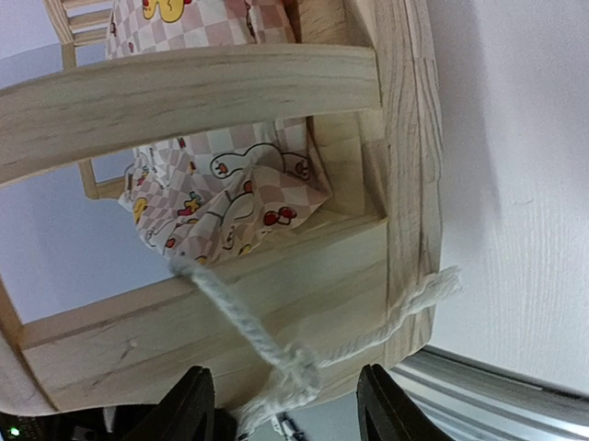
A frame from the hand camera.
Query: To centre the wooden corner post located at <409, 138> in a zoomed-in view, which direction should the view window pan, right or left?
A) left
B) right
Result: B) right
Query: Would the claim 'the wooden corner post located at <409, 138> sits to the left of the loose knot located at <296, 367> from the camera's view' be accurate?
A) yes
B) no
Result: B) no
